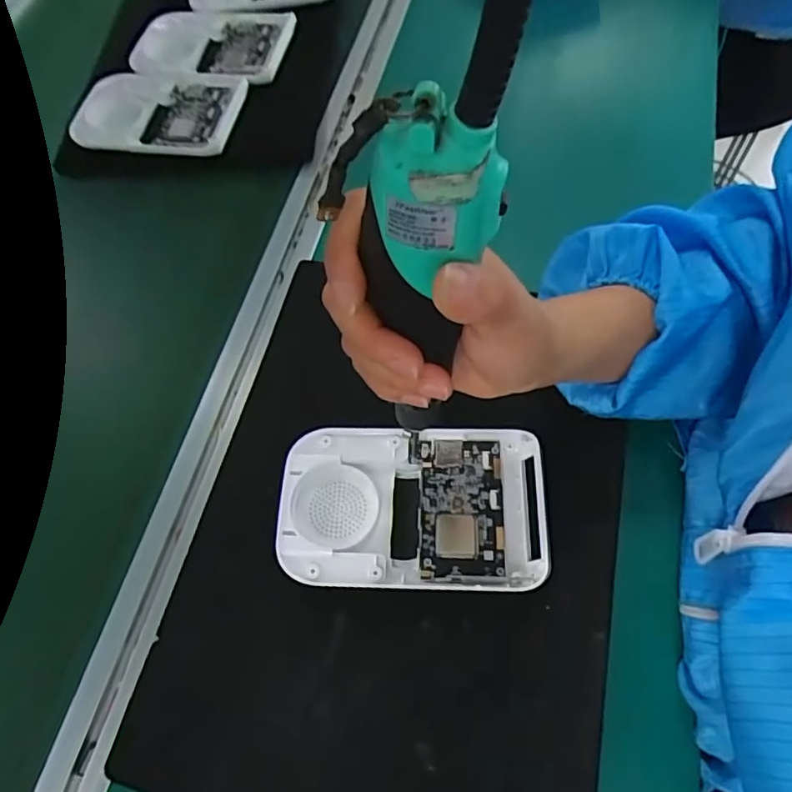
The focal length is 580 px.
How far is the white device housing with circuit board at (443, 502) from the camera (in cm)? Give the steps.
Edges: (277, 510), (547, 514)
Physical size ~ 16.1 cm
Apparent size = sqrt((547 - 277)**2 + (514 - 510)**2) = 270 px
Distance = focal length * physical size / apparent size = 580 * 16.1 / 270 = 34.6 cm
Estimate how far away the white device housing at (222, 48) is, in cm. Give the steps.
Edges: (134, 46), (287, 48)
Physical size ~ 14.7 cm
Apparent size = sqrt((287 - 134)**2 + (48 - 46)**2) = 153 px
Distance = focal length * physical size / apparent size = 580 * 14.7 / 153 = 55.7 cm
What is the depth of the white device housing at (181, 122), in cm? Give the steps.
Edges: (77, 109), (237, 118)
Physical size ~ 14.4 cm
Apparent size = sqrt((237 - 77)**2 + (118 - 109)**2) = 160 px
Distance = focal length * physical size / apparent size = 580 * 14.4 / 160 = 52.2 cm
